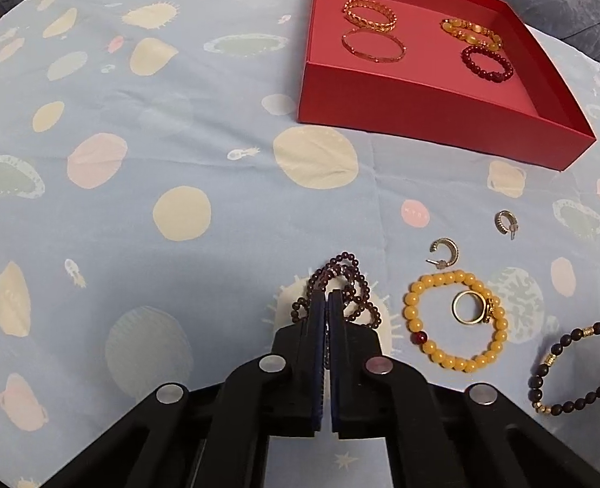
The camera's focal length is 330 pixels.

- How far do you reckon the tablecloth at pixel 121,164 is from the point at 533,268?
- 28.5 cm
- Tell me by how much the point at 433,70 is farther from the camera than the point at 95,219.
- 8.2 cm
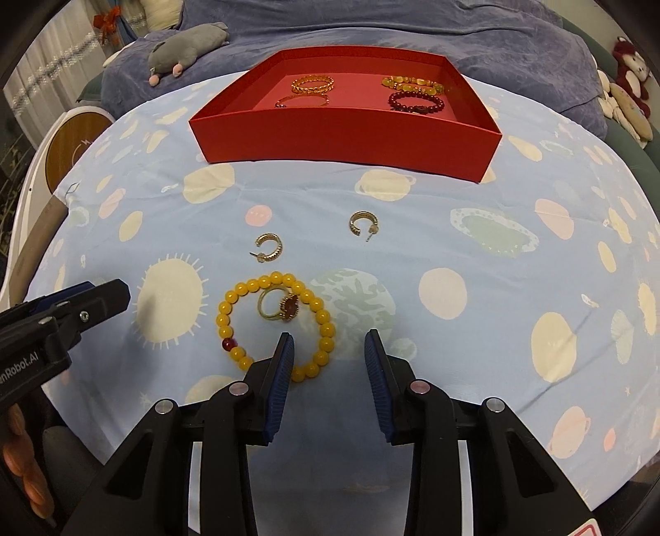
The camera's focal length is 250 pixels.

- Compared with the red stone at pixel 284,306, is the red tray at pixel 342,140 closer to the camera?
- no
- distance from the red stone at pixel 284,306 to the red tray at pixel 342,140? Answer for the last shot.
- 12.3 cm
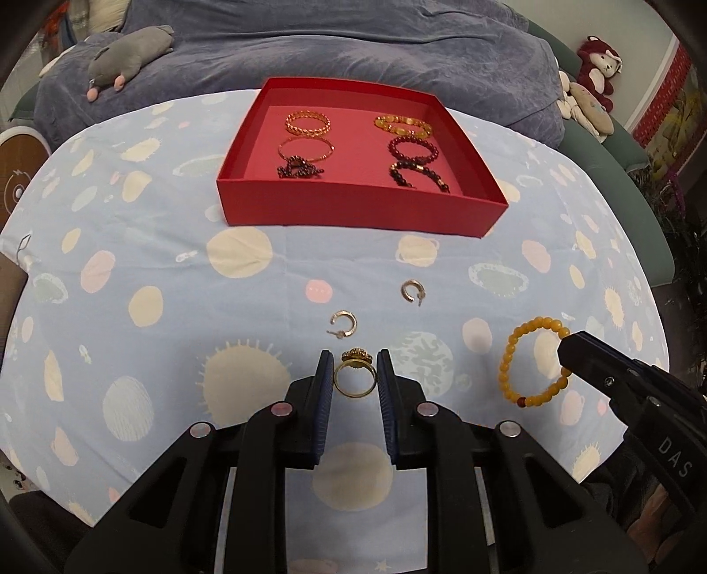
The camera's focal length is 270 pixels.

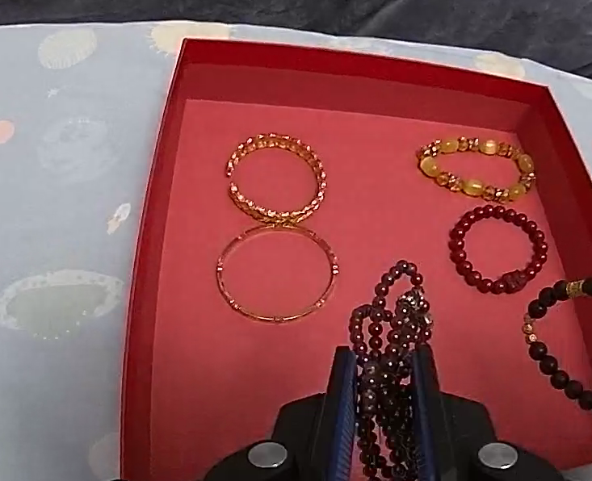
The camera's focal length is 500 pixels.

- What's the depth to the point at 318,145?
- 30.1 cm
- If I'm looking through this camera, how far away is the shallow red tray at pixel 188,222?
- 26.2 cm
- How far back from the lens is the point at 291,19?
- 75.4 cm
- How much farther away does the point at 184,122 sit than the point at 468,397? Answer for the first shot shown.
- 14.3 cm
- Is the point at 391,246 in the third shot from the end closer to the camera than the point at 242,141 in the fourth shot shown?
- yes
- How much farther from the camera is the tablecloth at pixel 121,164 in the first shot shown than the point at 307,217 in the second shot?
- 2.6 cm
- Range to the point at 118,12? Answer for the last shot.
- 69.8 cm
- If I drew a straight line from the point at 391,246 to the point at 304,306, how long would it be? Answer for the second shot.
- 6.3 cm
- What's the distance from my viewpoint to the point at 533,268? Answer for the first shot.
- 18.7 cm
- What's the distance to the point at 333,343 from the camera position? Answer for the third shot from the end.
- 12.6 cm
